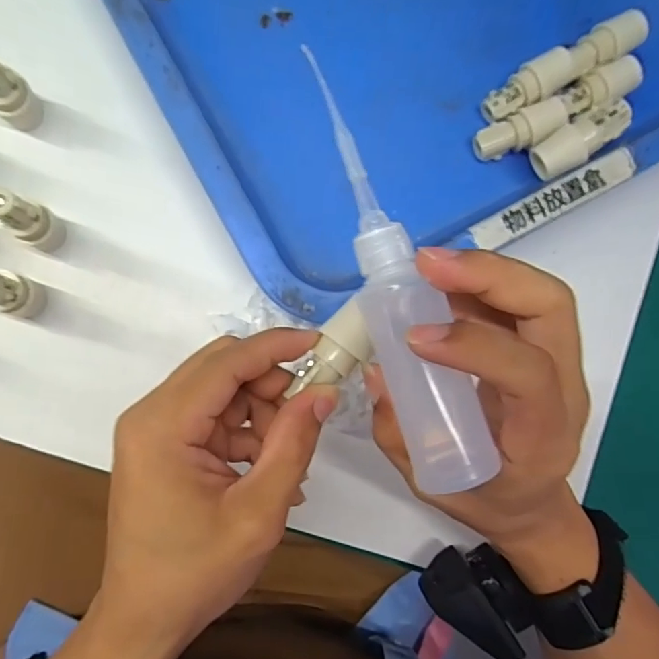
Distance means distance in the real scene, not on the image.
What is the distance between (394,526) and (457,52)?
0.940 ft

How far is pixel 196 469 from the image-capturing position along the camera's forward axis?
0.181 m

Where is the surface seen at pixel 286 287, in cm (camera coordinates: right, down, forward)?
(-2.1, -2.1, 26.7)

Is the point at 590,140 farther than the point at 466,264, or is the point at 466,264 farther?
the point at 590,140

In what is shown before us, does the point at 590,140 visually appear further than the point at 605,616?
Yes

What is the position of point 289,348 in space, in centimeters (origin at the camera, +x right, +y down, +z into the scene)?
(-1.6, 0.8, 20.8)

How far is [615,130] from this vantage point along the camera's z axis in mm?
291

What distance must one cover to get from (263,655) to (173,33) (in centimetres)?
41.2

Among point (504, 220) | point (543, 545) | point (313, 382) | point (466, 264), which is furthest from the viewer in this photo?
point (504, 220)

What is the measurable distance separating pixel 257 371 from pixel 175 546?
0.067 metres

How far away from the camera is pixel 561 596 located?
9.59 inches

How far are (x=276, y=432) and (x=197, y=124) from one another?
0.166m

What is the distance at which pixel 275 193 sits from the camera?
30.1cm

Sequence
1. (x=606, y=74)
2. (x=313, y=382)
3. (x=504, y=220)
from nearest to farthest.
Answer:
(x=313, y=382)
(x=504, y=220)
(x=606, y=74)

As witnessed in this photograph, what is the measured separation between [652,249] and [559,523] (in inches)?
7.88

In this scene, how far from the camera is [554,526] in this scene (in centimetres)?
23.1

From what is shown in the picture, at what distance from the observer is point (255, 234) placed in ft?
0.880

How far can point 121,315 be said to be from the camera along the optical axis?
30.0cm

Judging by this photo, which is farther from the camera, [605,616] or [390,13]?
[390,13]

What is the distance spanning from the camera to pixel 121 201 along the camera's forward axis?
1.009 ft

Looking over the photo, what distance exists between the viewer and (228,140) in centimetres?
30.3

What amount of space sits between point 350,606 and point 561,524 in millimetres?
292

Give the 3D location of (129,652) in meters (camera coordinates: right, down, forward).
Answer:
(-0.071, 0.114, 0.182)
